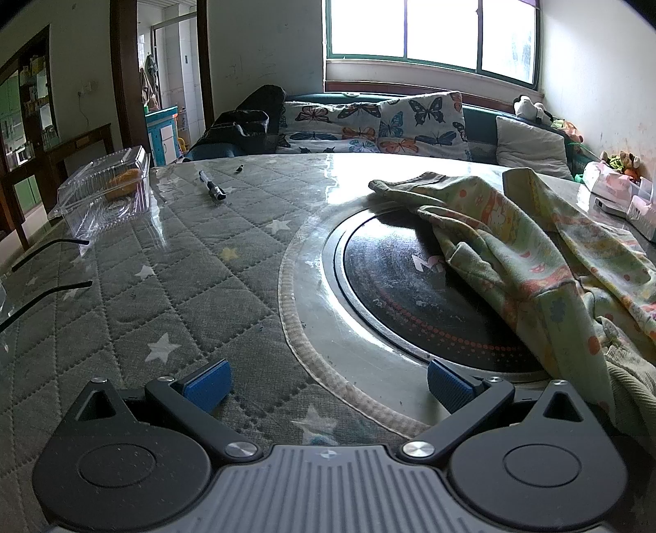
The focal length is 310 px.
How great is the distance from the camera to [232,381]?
14.6 cm

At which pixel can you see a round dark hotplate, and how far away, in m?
[414, 295], 0.213 m

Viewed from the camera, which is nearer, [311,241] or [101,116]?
[311,241]

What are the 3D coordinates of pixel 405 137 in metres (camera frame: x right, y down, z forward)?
(0.458, -0.915, 1.652)

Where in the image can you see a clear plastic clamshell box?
[107,192]

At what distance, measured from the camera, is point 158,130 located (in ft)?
8.510

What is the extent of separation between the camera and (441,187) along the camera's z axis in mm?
318

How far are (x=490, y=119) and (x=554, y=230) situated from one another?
196.2 centimetres

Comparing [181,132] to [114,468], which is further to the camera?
[181,132]

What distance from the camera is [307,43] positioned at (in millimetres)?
1521

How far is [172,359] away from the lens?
0.531ft

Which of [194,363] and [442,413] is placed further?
[194,363]

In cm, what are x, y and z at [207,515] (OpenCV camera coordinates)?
(-2.1, 3.9, 3.9)

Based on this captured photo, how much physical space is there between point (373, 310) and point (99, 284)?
24.0cm

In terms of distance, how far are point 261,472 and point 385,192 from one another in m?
0.313

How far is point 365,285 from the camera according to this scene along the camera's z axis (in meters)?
0.221

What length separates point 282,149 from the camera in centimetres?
159.6

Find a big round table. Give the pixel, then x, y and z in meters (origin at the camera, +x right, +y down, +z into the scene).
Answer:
[172, 254], at (-0.145, -0.031, 0.252)

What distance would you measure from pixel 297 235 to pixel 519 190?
0.903ft

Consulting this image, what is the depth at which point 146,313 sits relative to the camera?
0.629ft
